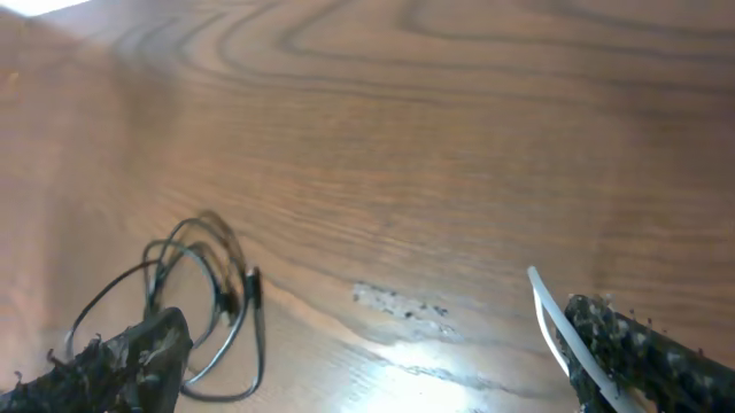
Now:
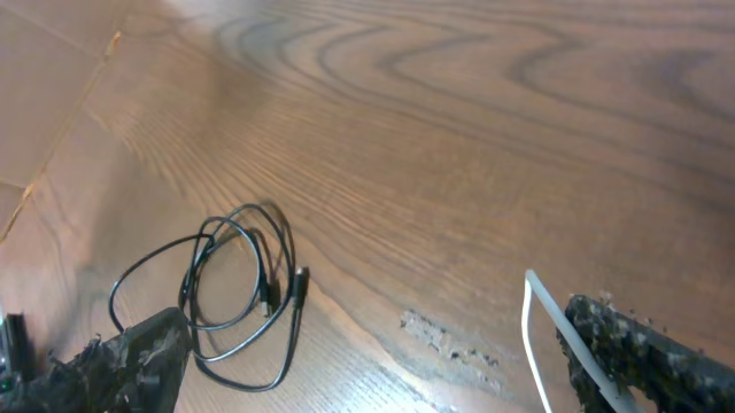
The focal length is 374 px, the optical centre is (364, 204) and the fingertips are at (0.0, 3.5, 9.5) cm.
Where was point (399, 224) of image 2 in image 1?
[331, 201]
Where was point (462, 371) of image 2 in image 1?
[418, 327]
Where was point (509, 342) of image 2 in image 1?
[453, 288]
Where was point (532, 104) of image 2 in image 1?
[428, 50]
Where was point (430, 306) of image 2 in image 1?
[376, 274]
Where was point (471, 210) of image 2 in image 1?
[393, 170]
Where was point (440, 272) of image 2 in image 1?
[378, 238]
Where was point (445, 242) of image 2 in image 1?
[376, 208]
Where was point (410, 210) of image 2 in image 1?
[338, 185]
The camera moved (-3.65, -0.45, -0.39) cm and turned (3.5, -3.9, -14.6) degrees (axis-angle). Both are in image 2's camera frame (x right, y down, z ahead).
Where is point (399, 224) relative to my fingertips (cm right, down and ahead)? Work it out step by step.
Match in image 1: (331, 201)
Lens distortion: small
Without the rotation = (331, 201) rotated by (-3.5, 3.9, 14.6) degrees = (355, 219)
Parallax in x = 355 - 399 = -44 px
Pixels from centre = 355 - 364 = -9 px
Depth = (focal length * move right - pixels from centre * move ahead) / parallax = (374 * (-3.65) - (-9) * (-0.39)) / (-44) = (-1365.1 - 3.51) / (-44) = -1368.61 / (-44) = 31.1 cm
Right of the camera = (x - centre x) * depth / focal length = (399 - 364) * 31.1 / 374 = 2.9 cm
Down from the camera = (y - centre y) * depth / focal length = (224 - 204) * 31.1 / 374 = 1.7 cm
From the fingertips = (right, down, depth) - fingertips = (2.9, 1.7, 31.1) - (0.0, 3.5, 9.5) = (2.9, -1.8, 21.6) cm
Between the fingers? no
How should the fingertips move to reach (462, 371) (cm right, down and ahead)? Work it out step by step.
Match in image 1: (418, 327)
Lens distortion: small
Without the rotation = (418, 327) rotated by (-3.5, 3.9, 14.6) degrees = (409, 367)
Parallax in x = 409 - 462 = -53 px
Pixels from centre = 409 - 364 = 45 px
Depth = (focal length * move right - pixels from centre * move ahead) / parallax = (374 * (-3.65) - 45 * (-0.39)) / (-53) = (-1365.1 - (-17.55)) / (-53) = -1347.55 / (-53) = 25.4 cm
Right of the camera = (x - centre x) * depth / focal length = (462 - 364) * 25.4 / 374 = 6.7 cm
Down from the camera = (y - centre y) * depth / focal length = (371 - 204) * 25.4 / 374 = 11.3 cm
From the fingertips = (right, down, depth) - fingertips = (6.7, 11.3, 25.4) - (0.0, 3.5, 9.5) = (6.7, 7.8, 15.9) cm
Between the fingers? no
